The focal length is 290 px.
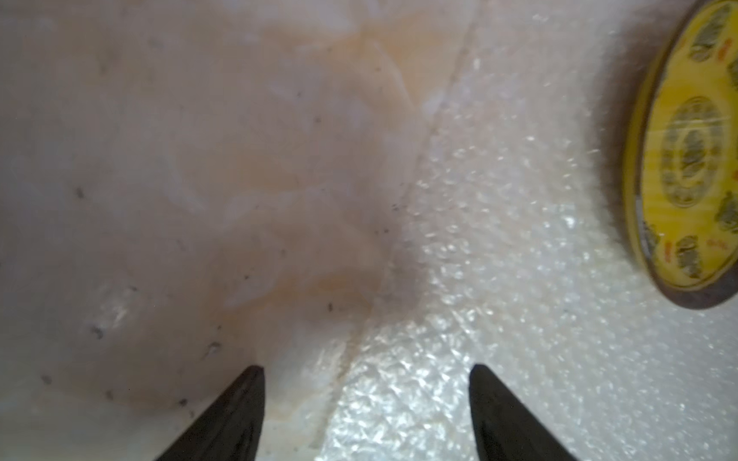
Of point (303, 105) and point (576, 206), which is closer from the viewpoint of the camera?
point (303, 105)

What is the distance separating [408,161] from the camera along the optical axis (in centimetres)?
10.9

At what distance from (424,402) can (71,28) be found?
172 millimetres

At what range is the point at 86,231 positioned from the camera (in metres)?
0.08

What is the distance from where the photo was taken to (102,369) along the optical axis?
88 millimetres

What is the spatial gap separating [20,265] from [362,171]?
10.1 cm

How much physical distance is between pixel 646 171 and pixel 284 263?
17.2cm

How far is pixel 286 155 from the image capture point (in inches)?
3.72

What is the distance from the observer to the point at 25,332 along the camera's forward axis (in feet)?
0.26

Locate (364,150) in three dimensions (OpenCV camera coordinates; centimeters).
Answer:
(-0.2, -2.7, 10.3)

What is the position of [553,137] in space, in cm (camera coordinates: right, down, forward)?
(8.2, -3.9, 12.8)

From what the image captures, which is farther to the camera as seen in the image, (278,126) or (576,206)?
(576,206)

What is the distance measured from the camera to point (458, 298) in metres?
0.13

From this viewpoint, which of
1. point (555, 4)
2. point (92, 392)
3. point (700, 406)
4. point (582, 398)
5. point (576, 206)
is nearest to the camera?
point (92, 392)

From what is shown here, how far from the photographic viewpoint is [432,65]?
105 millimetres

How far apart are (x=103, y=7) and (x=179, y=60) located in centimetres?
2.0

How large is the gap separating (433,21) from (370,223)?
0.07 m

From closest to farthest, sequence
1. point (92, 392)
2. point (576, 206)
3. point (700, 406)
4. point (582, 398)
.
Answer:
point (92, 392) → point (576, 206) → point (582, 398) → point (700, 406)

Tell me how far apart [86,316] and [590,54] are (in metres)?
0.21

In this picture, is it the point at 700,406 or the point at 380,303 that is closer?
the point at 380,303

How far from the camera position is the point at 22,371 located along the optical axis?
0.265 ft

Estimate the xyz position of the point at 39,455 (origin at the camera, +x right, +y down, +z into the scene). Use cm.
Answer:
(-9.9, 6.3, 8.6)

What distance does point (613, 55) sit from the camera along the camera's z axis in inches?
5.16
